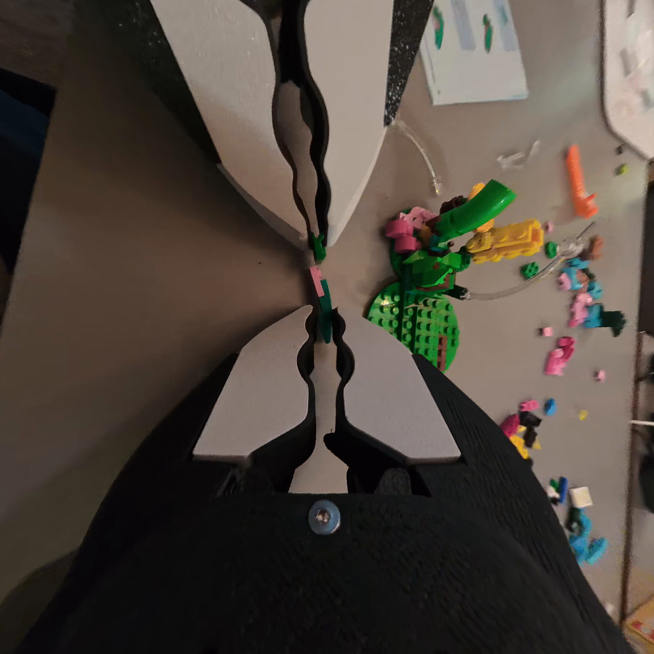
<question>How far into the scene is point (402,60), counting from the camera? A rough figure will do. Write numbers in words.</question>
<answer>three inches</answer>
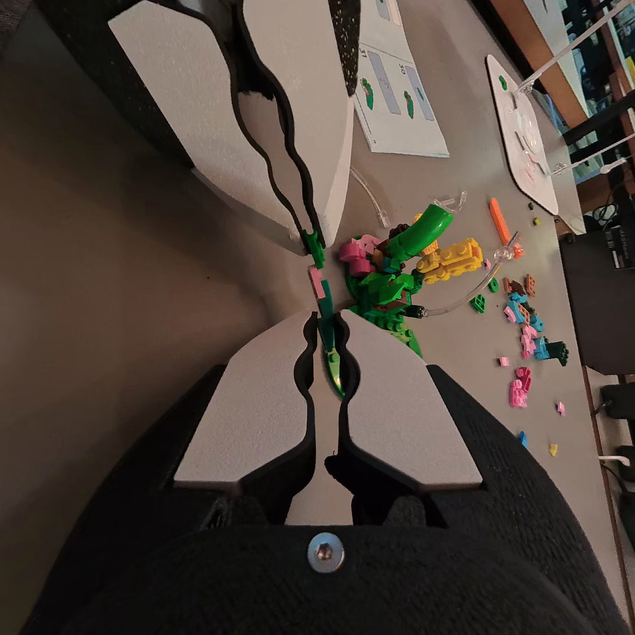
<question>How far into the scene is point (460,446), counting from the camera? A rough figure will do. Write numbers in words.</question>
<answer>three inches</answer>
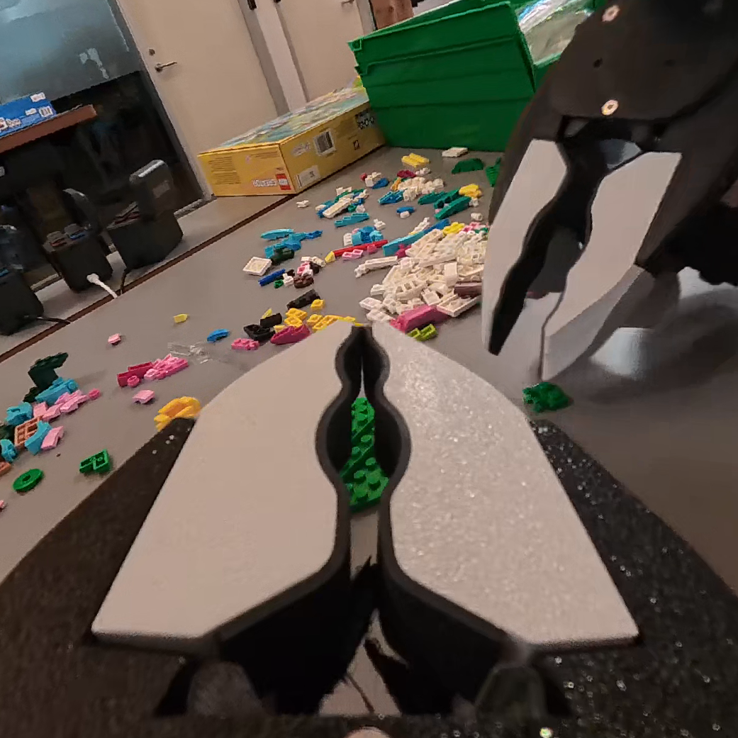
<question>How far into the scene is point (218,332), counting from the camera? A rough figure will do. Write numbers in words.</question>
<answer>sixteen inches</answer>
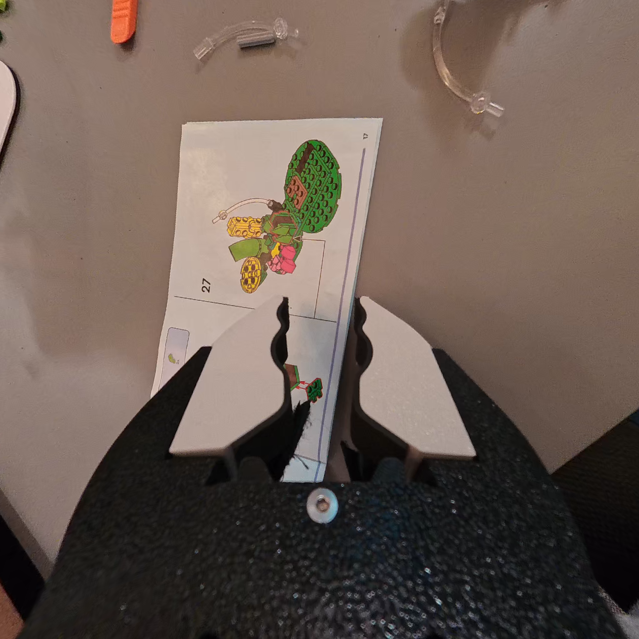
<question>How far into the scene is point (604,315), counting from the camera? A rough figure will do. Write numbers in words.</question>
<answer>five inches</answer>
